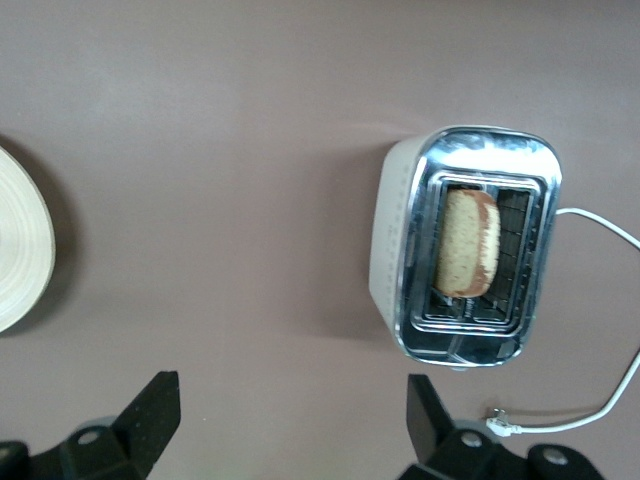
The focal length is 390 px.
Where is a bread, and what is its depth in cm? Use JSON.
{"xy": [469, 243], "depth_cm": 35.5}
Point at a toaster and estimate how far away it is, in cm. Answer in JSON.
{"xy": [392, 251], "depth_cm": 41.6}
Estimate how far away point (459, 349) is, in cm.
40.8
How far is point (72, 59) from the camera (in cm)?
49.9
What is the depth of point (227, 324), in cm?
57.4
